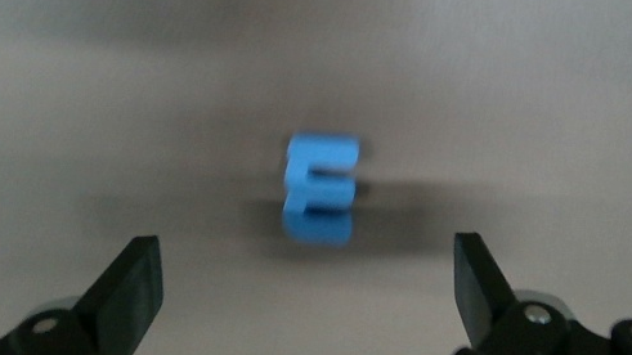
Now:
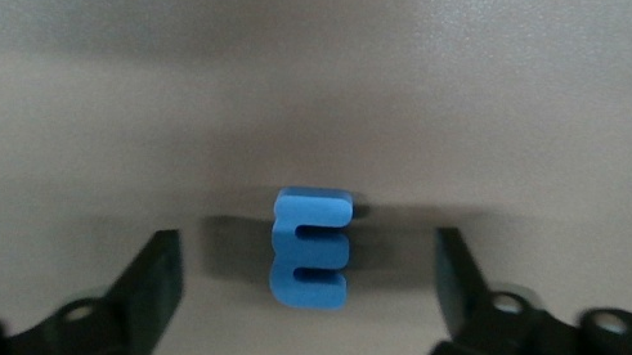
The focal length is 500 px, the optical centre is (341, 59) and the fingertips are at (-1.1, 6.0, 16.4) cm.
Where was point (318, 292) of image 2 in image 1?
[326, 229]
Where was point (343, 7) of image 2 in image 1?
out of view
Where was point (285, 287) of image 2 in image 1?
[296, 223]
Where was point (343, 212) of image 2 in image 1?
[350, 157]
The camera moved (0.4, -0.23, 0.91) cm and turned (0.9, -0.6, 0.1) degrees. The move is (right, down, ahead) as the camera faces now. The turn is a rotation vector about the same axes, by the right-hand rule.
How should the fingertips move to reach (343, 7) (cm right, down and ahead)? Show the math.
Match in image 1: out of view, so can't triangulate
Depth by eye ~ 14.8 cm
Right of the camera = (x - centre x) * depth / focal length = (343 - 341) * 14.8 / 500 = 0.1 cm
Down from the camera = (y - centre y) * depth / focal length = (7 - 59) * 14.8 / 500 = -1.5 cm
From the fingertips = (right, down, depth) - fingertips = (0.1, -1.5, 14.8) - (-1.1, 6.0, 16.4) = (1.2, -7.5, -1.6) cm
Is that point where the fingertips would close? no
